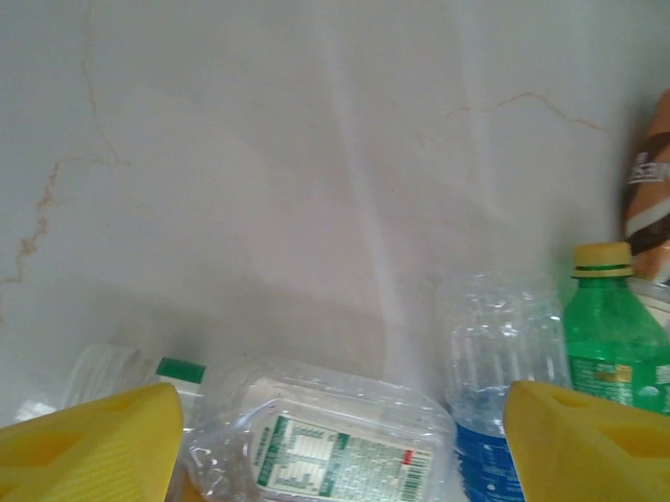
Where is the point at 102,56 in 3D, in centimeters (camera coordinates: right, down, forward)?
(-11.1, -9.2, 19.3)

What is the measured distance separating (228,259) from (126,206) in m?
0.054

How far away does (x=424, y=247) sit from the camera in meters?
0.242

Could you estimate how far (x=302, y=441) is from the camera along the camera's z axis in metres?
0.159

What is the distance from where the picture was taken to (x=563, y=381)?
201 mm

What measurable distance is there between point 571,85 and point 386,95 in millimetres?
137

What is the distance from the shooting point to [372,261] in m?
0.232

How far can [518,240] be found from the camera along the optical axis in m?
0.261

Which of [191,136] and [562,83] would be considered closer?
[191,136]

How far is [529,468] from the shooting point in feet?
0.273

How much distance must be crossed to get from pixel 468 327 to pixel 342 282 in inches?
2.72

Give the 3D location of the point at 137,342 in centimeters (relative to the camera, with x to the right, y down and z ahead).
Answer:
(-9.5, 4.4, 19.7)

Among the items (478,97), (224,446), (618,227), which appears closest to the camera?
(224,446)

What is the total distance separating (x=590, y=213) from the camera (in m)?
0.279

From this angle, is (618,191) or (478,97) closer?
(478,97)

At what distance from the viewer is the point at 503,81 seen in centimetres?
25.9

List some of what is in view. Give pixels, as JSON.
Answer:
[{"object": "crushed clear bottle", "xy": [347, 438]}]

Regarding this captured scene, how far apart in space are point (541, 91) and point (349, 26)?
13.5cm
